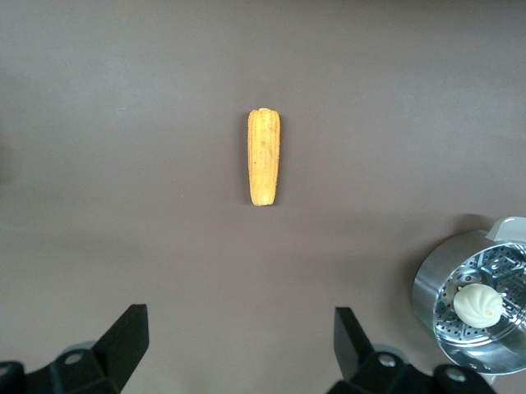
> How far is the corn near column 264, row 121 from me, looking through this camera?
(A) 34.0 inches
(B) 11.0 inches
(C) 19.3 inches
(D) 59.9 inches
(C)
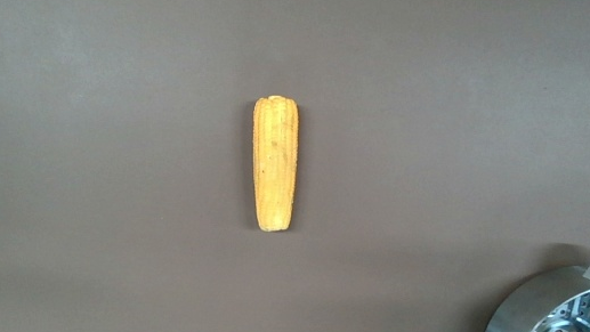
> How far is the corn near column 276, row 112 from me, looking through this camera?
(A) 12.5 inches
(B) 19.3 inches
(B)
